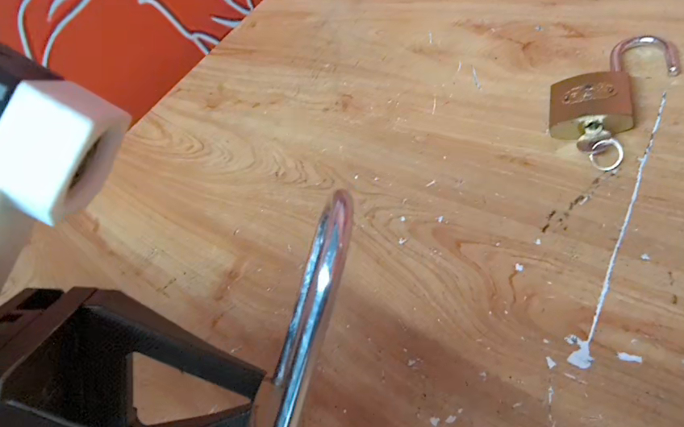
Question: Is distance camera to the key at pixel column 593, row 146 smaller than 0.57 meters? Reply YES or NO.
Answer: YES

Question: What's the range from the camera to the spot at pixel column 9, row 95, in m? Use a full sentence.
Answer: The spot at pixel column 9, row 95 is at a depth of 0.136 meters.

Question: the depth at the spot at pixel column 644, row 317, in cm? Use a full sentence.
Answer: The spot at pixel column 644, row 317 sits 25.1 centimeters from the camera.

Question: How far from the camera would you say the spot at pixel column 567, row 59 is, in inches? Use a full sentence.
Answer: The spot at pixel column 567, row 59 appears at a camera distance of 15.2 inches.

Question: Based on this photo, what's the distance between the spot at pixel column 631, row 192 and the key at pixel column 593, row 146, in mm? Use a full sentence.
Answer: The distance of the spot at pixel column 631, row 192 from the key at pixel column 593, row 146 is about 37 millimeters.

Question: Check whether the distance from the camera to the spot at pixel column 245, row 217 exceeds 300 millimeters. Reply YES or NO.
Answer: YES

